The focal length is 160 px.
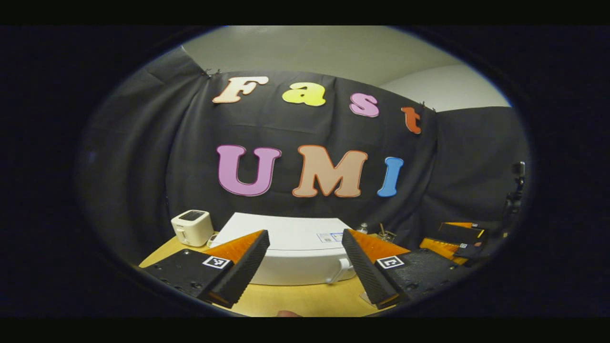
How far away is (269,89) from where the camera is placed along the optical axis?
0.630 metres

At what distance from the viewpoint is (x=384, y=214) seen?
2.277 feet

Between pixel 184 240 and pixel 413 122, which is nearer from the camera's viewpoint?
pixel 184 240

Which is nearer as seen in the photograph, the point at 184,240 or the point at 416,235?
the point at 184,240

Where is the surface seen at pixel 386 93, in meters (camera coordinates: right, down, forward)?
(0.498, -0.557, 0.706)

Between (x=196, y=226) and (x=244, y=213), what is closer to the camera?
(x=196, y=226)

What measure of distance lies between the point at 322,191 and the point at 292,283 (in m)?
0.480

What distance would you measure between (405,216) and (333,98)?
0.817 m

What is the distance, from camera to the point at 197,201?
601mm

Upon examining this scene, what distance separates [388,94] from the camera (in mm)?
705

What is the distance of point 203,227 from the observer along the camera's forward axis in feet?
1.700

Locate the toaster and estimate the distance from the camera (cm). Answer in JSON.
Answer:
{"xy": [191, 227], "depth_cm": 43.7}

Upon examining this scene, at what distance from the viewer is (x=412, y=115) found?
0.678 meters

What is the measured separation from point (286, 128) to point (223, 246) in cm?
64.2

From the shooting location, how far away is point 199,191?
0.602m

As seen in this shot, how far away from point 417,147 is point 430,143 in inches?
3.95

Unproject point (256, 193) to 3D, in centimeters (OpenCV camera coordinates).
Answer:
(-22.0, 10.0, 65.7)

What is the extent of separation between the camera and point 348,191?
723 mm

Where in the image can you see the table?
[305, 300]
